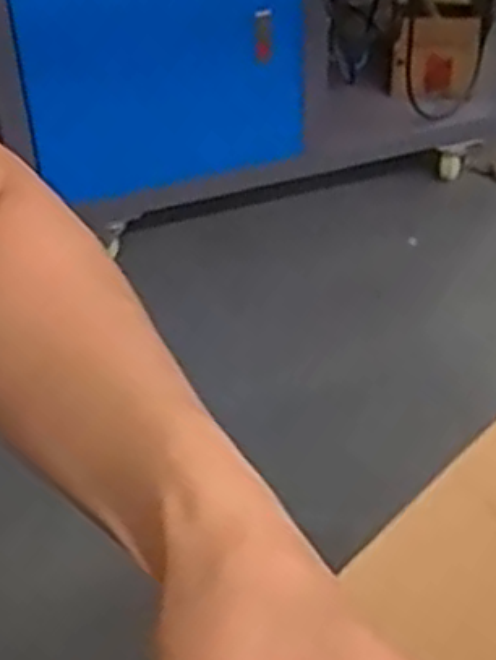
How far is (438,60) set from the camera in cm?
178.8

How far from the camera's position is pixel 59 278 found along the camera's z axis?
35.6 centimetres

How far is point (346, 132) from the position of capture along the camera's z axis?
1.720m

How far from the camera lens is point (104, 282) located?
0.358 metres

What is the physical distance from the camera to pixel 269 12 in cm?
148.5

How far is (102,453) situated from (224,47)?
4.357 feet

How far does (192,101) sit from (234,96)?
0.074 meters

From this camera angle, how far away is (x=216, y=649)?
0.230m

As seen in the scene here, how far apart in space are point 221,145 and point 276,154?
0.090m

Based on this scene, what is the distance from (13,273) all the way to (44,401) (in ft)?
0.177

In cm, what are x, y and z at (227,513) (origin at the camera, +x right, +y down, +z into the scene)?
(-0.5, 4.4, 26.4)

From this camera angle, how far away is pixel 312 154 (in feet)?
5.581

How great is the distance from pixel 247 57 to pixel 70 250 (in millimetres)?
1244

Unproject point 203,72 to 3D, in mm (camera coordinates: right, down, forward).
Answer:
(-68, -393, 1595)

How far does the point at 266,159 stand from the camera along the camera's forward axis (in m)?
1.655

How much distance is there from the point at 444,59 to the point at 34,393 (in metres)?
1.583

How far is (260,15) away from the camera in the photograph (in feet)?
4.912

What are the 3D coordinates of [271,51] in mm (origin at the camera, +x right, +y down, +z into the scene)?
(34, -408, 1527)
